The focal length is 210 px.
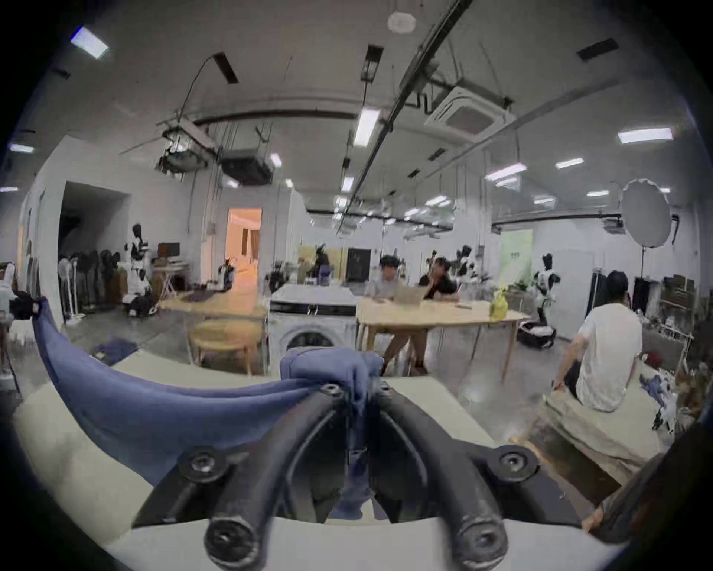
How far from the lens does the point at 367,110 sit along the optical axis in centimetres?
249.0

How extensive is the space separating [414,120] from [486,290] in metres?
4.772

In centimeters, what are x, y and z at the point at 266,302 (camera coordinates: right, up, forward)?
(-74.1, -13.7, 162.8)

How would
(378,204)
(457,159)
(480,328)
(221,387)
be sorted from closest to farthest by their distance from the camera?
(221,387), (480,328), (457,159), (378,204)

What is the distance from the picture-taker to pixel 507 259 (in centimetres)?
404.5

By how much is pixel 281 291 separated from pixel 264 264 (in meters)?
4.837

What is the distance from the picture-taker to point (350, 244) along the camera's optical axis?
7.810 metres

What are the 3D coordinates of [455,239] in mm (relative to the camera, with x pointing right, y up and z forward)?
(3122, 1448, 6134)

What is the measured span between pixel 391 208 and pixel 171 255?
765.5 centimetres

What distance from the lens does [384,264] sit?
2.420 meters

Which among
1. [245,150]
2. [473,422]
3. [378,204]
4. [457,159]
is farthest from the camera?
[378,204]

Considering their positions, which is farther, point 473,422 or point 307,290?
point 307,290

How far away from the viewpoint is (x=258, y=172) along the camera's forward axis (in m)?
4.604

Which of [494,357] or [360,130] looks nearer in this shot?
[494,357]

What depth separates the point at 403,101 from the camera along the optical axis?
2.346m

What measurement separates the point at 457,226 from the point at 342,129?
185.02 inches

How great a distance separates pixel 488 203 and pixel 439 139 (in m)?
2.514

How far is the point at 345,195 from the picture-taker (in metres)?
7.599

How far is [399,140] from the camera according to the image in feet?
18.632

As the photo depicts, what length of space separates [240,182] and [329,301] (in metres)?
5.745

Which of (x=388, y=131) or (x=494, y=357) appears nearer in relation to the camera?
(x=494, y=357)

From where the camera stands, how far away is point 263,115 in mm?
2764

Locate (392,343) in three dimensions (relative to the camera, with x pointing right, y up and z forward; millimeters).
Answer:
(327, -523, 1845)
